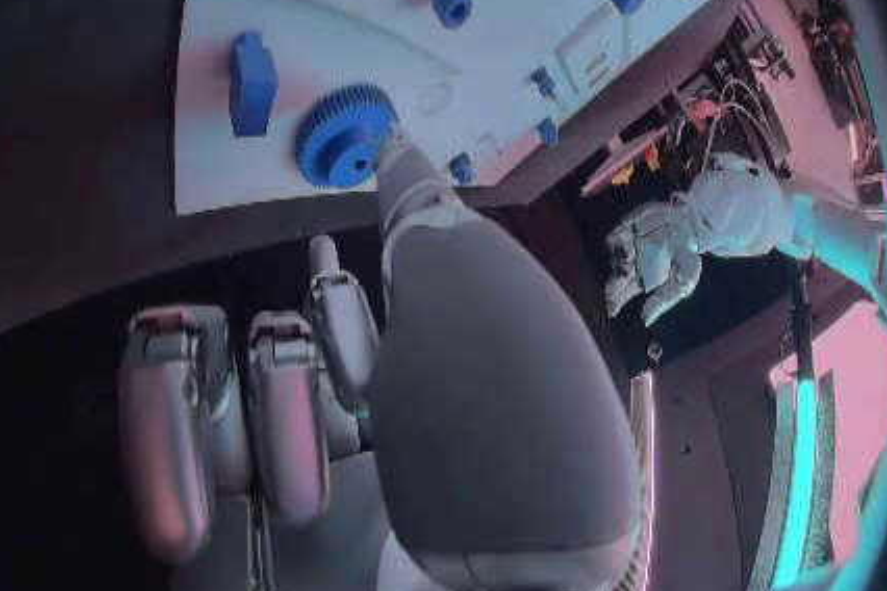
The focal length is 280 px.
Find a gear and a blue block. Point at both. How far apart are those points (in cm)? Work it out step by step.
Gear: pixel (344, 136), depth ≈ 13.4 cm
Blue block: pixel (250, 84), depth ≈ 7.1 cm
Offset across the image ≈ 2.0 cm
Depth offset = 13.4 − 7.1 = 6.3 cm
Total distance = √(offset across the image² + depth offset²) = √(2.0² + 6.3²) = 6.6 cm
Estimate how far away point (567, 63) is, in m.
0.18
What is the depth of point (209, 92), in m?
0.09
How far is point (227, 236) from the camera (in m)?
0.18
